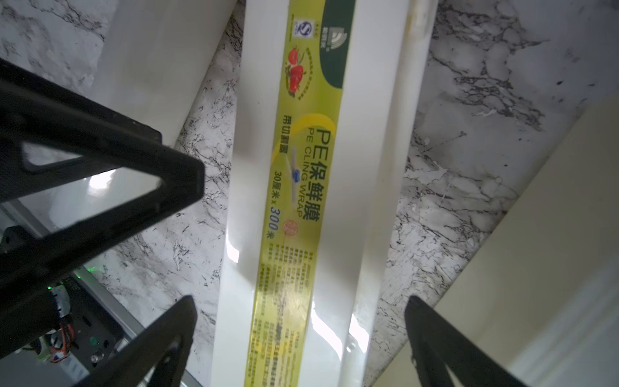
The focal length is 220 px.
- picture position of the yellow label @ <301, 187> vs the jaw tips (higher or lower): higher
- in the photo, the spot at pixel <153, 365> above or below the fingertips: below
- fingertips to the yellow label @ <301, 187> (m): 0.052
